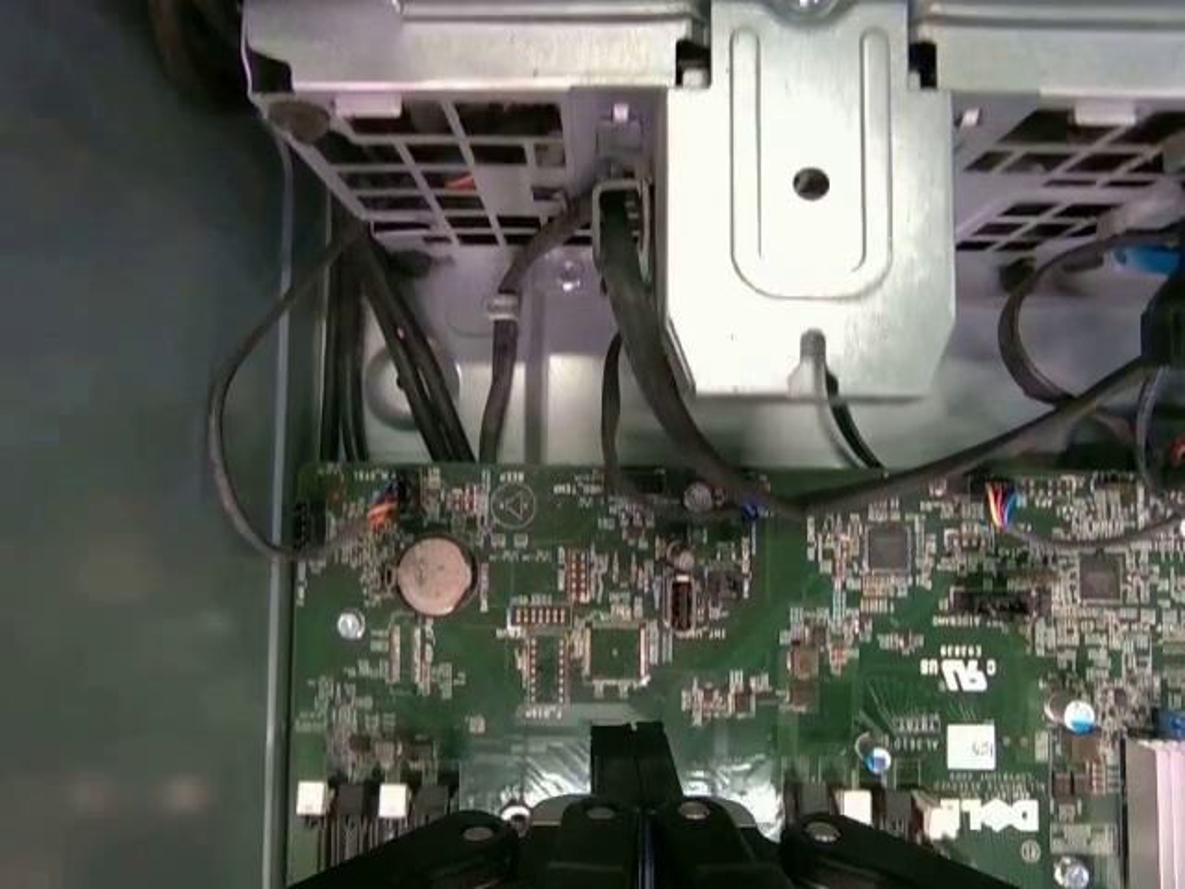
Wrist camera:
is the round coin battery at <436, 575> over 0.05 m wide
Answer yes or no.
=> No.
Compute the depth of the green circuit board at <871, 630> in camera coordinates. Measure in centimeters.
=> 19.9 cm.
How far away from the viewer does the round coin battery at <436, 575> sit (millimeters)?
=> 195 mm.
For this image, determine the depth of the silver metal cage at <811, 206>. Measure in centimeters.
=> 12.2 cm.
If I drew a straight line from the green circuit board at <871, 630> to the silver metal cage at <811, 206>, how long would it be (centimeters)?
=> 12.4 cm.
